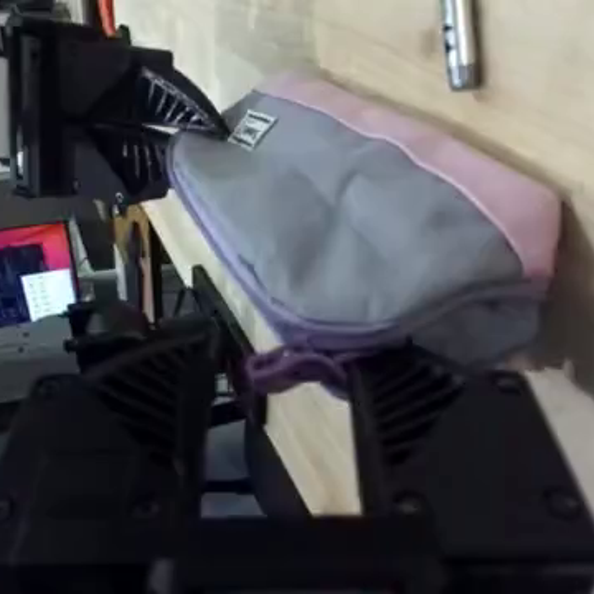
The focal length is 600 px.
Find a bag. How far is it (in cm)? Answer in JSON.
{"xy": [378, 231], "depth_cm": 20.9}
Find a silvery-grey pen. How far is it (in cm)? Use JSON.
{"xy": [467, 68], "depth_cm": 22.3}
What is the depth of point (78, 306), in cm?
56.9
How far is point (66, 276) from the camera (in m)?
2.186
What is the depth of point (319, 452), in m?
0.443
